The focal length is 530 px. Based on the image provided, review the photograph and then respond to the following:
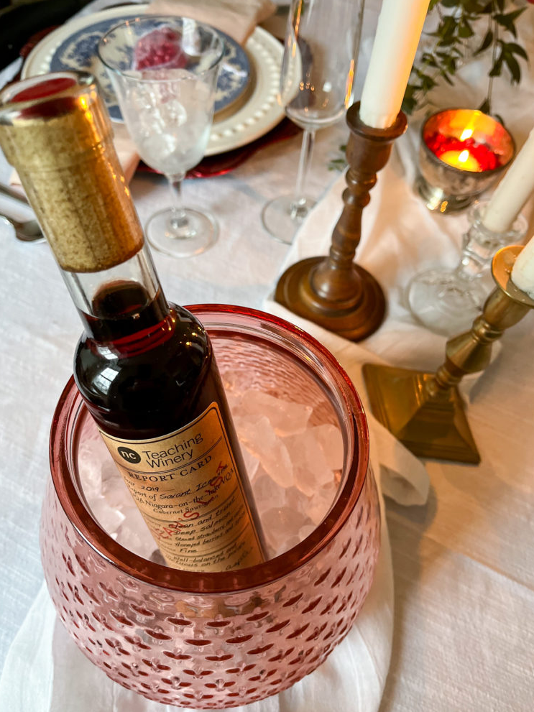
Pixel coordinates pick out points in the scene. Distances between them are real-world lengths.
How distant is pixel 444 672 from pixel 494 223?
320 millimetres

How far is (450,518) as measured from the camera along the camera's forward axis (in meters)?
0.41

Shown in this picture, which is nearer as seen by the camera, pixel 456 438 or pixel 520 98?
pixel 456 438

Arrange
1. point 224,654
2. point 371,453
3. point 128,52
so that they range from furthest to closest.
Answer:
point 128,52
point 371,453
point 224,654

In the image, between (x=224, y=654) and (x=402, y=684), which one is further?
(x=402, y=684)

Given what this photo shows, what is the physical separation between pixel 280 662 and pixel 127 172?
0.49m

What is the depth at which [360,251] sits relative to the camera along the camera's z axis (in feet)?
1.78

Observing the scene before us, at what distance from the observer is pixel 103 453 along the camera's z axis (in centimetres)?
34

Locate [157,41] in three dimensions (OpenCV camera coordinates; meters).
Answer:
(-0.12, -0.34, 0.57)

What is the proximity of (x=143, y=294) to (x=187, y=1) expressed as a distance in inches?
24.7

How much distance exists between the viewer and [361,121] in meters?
0.36

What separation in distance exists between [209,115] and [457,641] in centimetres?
49

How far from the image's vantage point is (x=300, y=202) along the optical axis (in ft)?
2.00

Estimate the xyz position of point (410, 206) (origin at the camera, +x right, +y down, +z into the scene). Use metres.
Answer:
(0.16, -0.16, 0.57)

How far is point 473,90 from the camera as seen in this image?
653 mm

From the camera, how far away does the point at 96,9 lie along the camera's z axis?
2.48 ft

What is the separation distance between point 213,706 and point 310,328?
278 mm

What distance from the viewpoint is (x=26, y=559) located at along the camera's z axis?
38 cm

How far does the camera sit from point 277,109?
63cm

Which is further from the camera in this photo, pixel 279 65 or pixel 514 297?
pixel 279 65

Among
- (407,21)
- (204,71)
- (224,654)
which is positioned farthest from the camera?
(204,71)

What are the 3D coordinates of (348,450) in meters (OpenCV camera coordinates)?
(0.04, 0.05, 0.27)

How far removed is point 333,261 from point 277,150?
9.7 inches
